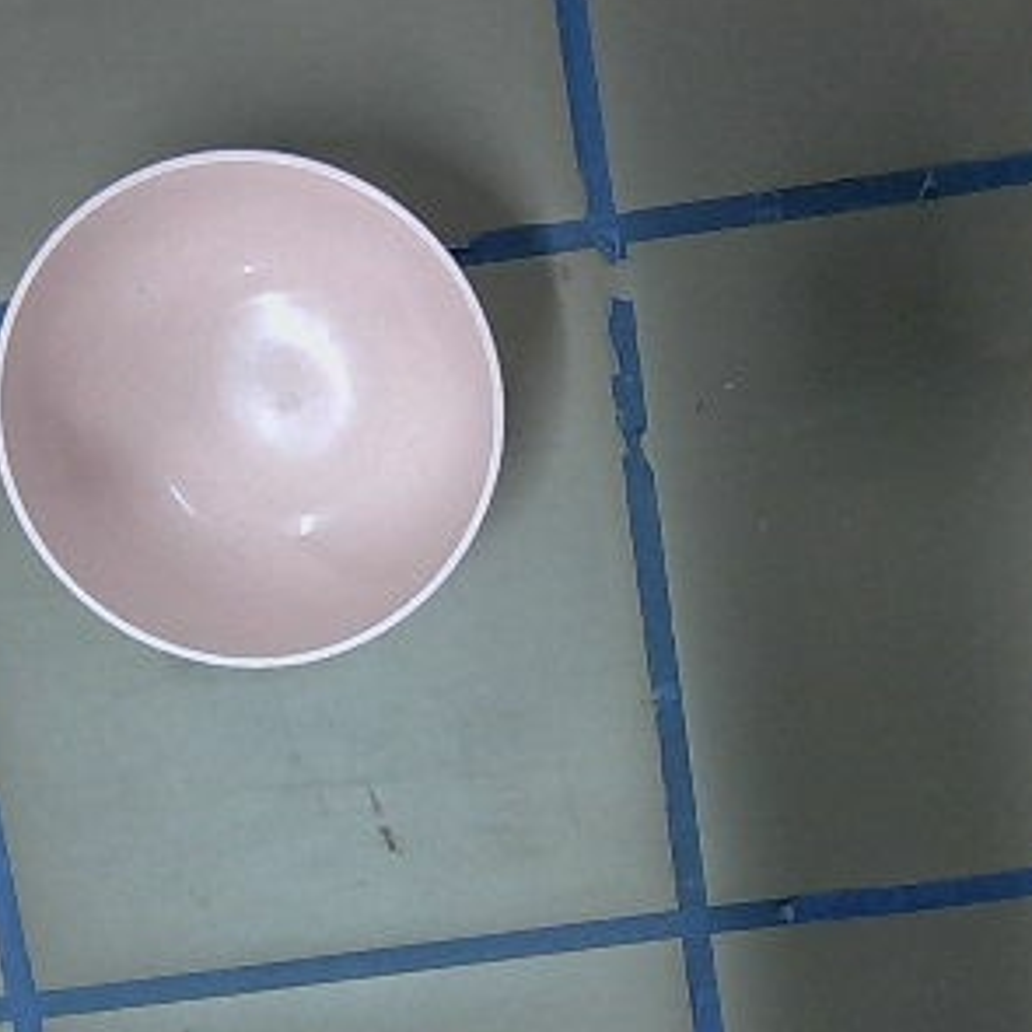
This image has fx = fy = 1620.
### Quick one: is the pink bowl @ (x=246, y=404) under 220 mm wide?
Yes

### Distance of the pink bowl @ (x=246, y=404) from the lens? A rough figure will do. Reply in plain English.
The pink bowl @ (x=246, y=404) sits 527 mm from the camera.

